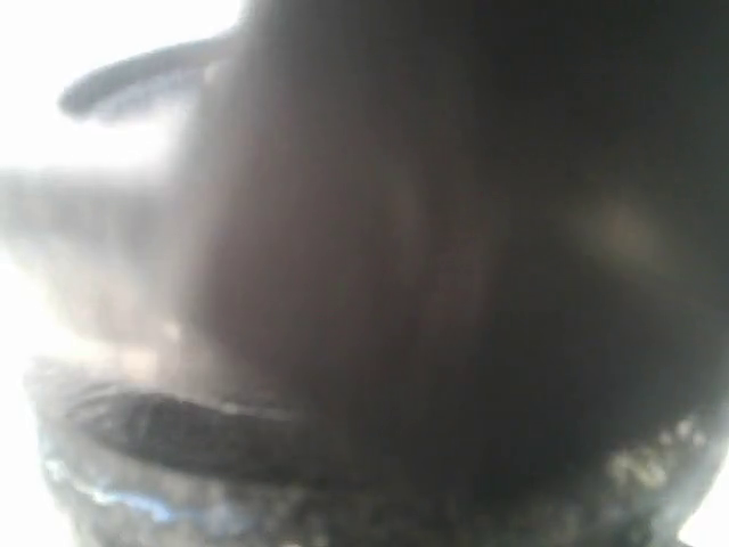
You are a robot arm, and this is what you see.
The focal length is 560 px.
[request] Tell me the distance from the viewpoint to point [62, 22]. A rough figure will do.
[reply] 21 centimetres
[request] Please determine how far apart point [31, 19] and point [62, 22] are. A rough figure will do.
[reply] 1 centimetre
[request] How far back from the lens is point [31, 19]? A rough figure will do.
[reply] 21 centimetres
